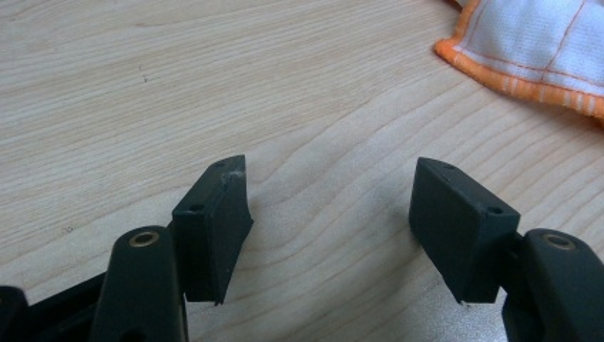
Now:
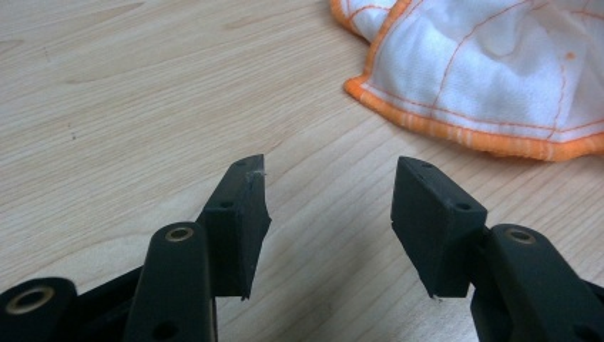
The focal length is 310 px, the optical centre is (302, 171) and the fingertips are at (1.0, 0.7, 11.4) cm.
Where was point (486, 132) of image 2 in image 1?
out of view
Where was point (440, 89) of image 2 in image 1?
[558, 49]
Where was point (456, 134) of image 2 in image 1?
[575, 100]
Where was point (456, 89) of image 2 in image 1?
[578, 49]
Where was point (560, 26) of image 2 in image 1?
out of view
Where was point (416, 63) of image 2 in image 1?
[530, 20]
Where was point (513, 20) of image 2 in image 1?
out of view
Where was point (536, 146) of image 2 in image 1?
out of view
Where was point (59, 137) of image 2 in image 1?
[130, 78]
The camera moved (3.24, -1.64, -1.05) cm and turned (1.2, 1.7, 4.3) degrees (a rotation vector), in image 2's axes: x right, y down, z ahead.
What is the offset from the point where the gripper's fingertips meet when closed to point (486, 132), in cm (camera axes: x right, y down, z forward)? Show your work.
In image 1: out of view, so can't triangulate
Estimated depth ≈ 12.7 cm
Right of the camera = (x - centre x) × depth / focal length = (486 - 302) × 12.7 / 310 = 7.5 cm
Down from the camera = (y - centre y) × depth / focal length = (132 - 171) × 12.7 / 310 = -1.6 cm
Offset = (right, down, depth) - fingertips = (7.5, -1.6, 12.7) - (1.0, 0.7, 11.4) = (6.5, -2.3, 1.3) cm
If I closed now, would that point be between the fingertips? no
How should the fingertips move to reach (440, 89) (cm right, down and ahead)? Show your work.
In image 1: (558, 49)
Lens distortion: small
Without the rotation = (558, 49) rotated by (-1.2, -1.7, -4.3) degrees = (532, 41)
Shift in x = 532 - 440 = 92 px
Pixels from centre = 532 - 302 = 230 px
Depth = (focal length × move right - pixels from centre × move ahead) / shift = (310 × 3.24 - 230 × (-1.05)) / 92 = (1004.4 - (-241.5)) / 92 = 1245.9 / 92 = 13.5 cm
Right of the camera = (x - centre x) × depth / focal length = (440 - 302) × 13.5 / 310 = 6.0 cm
Down from the camera = (y - centre y) × depth / focal length = (89 - 171) × 13.5 / 310 = -3.6 cm
Offset = (right, down, depth) - fingertips = (6.0, -3.6, 13.5) - (1.0, 0.7, 11.4) = (5.0, -4.3, 2.1) cm
If I closed now, would that point be between the fingertips? no
